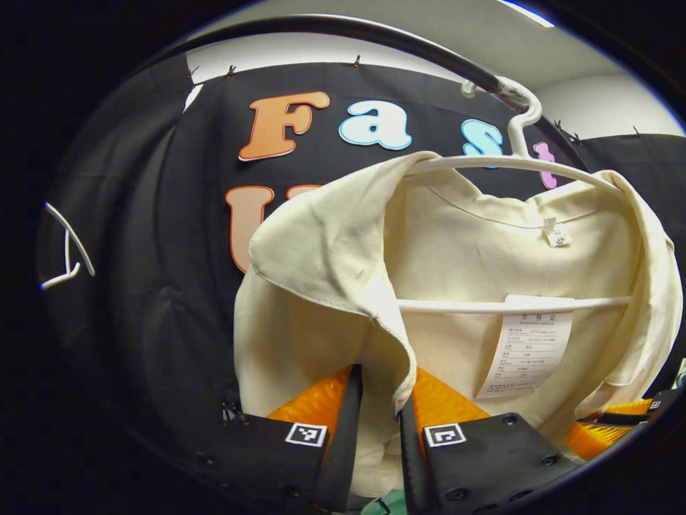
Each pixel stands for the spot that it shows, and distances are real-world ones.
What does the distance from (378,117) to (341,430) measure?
862 millimetres

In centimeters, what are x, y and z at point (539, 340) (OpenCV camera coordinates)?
(11.8, 5.9, 9.2)

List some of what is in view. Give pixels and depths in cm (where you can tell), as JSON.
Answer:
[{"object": "black rail", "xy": [381, 32]}, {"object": "white hanger", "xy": [503, 163]}, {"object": "cream shirt", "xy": [466, 286], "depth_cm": 12.4}]

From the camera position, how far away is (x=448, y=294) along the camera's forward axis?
0.413 feet

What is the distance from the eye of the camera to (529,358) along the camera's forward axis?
93 mm

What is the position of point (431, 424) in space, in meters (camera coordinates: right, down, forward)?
(0.031, 0.075, 0.061)

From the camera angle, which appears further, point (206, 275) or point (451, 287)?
point (206, 275)

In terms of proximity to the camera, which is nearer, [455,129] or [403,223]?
[403,223]

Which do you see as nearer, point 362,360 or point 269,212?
point 362,360

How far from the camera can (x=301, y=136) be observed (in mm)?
636

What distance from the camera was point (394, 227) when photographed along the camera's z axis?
135 mm

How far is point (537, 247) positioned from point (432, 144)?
711 millimetres

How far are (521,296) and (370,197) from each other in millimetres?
115

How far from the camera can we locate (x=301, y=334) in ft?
0.460

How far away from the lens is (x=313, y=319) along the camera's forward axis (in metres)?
0.136

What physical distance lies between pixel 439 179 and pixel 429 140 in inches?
27.42

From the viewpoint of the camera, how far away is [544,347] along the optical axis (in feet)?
0.292

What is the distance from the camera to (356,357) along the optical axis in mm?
128
